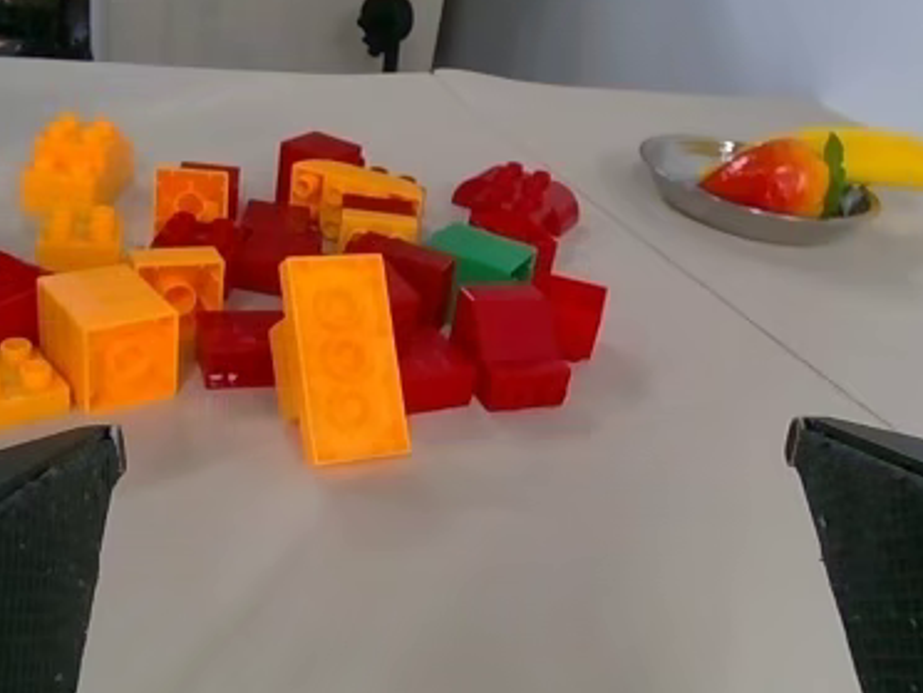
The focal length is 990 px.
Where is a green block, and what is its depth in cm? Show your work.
Pixel: (482, 252)
Edge pixels: (424, 239), (529, 278)
Apparent size = sqrt((529 - 424)^2 + (278 - 239)^2) = 112 px
Physical size: about 4.5 cm
Distance = focal length * physical size / apparent size = 990 * 4.5 / 112 = 39.8 cm
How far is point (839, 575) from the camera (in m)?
0.095
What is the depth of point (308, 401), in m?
0.304
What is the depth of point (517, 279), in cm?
40.0
